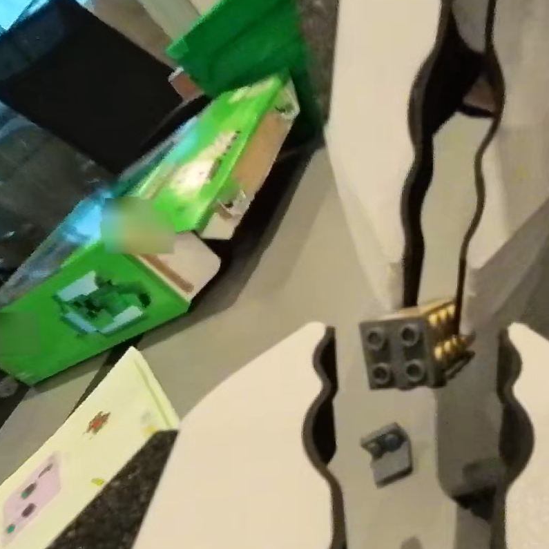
Weighing the spot at pixel <346, 110> against the spot at pixel <7, 395> for camera distance, the nearer is the spot at pixel <346, 110>.
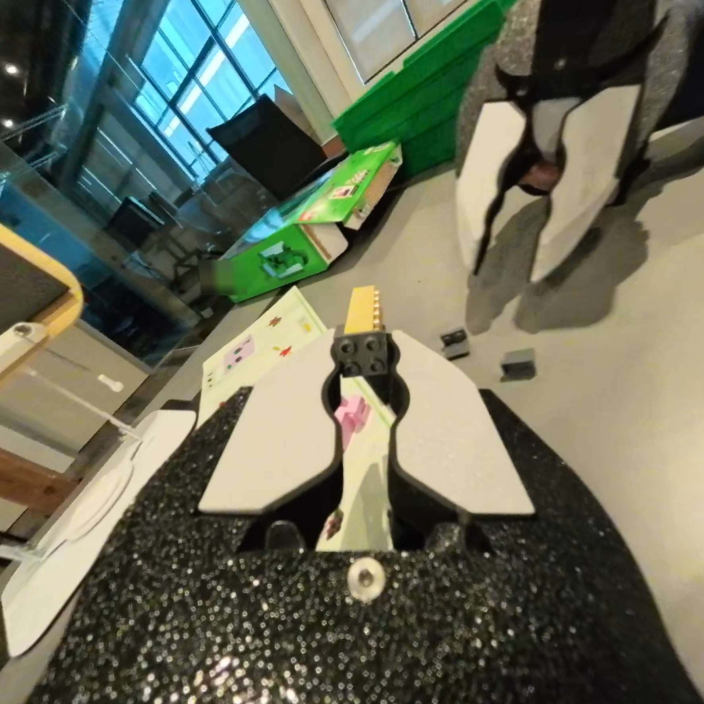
Weighing the spot at pixel <394, 538> against the spot at pixel <155, 224> for camera distance, the nearer is the spot at pixel <394, 538>.
